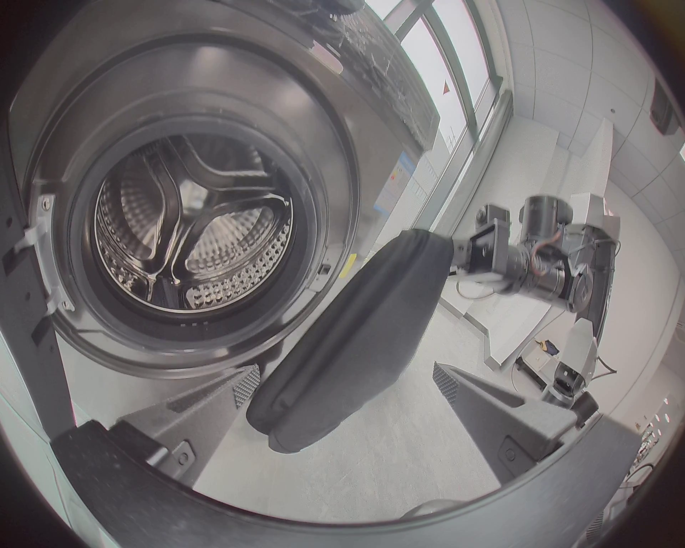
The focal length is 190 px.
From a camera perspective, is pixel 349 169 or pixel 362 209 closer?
pixel 349 169

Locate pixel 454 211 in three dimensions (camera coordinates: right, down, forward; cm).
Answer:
(125.1, -69.9, 181.8)

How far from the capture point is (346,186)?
0.253 m

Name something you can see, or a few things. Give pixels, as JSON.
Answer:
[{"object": "garment", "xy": [356, 342]}]

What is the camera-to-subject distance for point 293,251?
1.039ft

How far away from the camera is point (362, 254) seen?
37.5 cm

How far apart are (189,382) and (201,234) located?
34.8 centimetres

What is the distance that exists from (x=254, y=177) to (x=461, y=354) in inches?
70.16

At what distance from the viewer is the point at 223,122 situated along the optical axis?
0.380 feet

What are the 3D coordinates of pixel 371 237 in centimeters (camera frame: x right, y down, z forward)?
(5.8, -7.3, 35.9)

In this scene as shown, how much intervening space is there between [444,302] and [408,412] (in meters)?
1.845

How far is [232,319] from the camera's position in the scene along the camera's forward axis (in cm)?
30.5

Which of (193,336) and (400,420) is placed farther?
(400,420)

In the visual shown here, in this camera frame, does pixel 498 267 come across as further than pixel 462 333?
No

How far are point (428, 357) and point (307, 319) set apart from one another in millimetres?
1064

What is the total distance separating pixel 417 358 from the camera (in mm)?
1034

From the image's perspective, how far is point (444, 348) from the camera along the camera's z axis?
1.296 meters

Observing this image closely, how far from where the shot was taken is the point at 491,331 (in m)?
1.792
